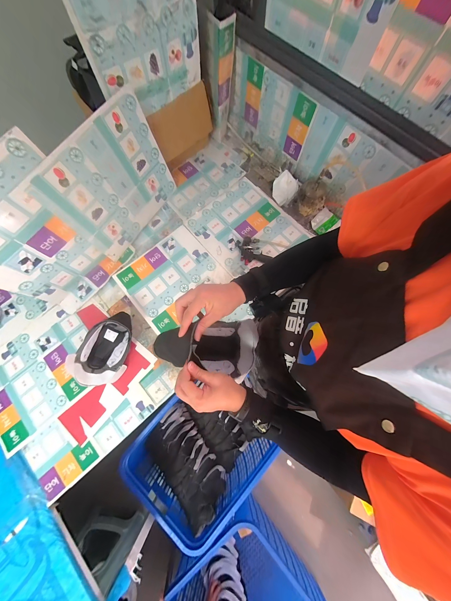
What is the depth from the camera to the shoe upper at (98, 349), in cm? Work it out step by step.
Opposite edges: (129, 316), (76, 381)
True span across the view ≈ 31.7 cm
Apparent span = √((129 − 76)² + (381 − 316)²) = 84 px
Focal length ≈ 200 px
Distance = focal length × true span / apparent span = 200 × 31.7 / 84 = 75.5 cm
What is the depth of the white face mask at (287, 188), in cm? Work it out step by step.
Opposite edges: (274, 200), (296, 179)
True span across the view ≈ 14.1 cm
Apparent span = √((296 − 274)² + (200 − 179)²) = 30 px
Distance = focal length × true span / apparent span = 200 × 14.1 / 30 = 94.0 cm
